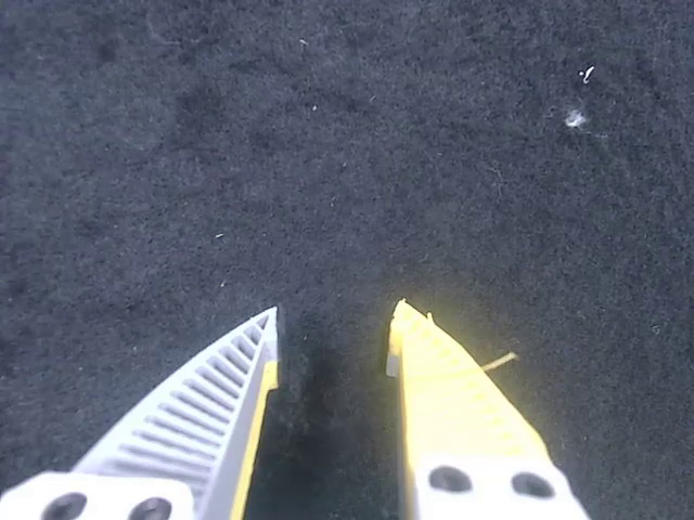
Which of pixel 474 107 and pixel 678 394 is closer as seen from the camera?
pixel 474 107

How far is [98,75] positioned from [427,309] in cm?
12.2

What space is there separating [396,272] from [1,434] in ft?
0.399

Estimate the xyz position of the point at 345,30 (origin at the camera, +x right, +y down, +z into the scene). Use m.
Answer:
(0.000, -0.074, 0.159)

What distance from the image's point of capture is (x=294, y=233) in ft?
0.505

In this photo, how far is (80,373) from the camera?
0.448 ft

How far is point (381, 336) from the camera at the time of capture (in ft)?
0.529

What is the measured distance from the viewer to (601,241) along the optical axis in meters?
0.186

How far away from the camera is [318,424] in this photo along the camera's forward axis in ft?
0.509

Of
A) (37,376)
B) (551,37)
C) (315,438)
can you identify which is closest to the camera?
(37,376)

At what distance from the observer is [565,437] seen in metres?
0.181

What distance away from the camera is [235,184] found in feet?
0.489

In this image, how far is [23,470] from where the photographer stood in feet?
0.433

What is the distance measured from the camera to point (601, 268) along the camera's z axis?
18.6cm

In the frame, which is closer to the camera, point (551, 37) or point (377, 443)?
point (377, 443)

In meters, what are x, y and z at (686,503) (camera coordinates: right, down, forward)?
(0.138, 0.098, 0.196)

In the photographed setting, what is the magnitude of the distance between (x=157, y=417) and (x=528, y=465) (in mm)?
63

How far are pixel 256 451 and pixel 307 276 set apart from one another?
0.180 ft

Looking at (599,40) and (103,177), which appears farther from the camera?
(599,40)

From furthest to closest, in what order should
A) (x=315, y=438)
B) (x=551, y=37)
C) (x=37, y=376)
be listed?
1. (x=551, y=37)
2. (x=315, y=438)
3. (x=37, y=376)

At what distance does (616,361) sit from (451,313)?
72 mm

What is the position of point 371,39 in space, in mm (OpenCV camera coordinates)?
(8, -73, 162)

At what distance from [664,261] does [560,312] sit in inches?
2.06
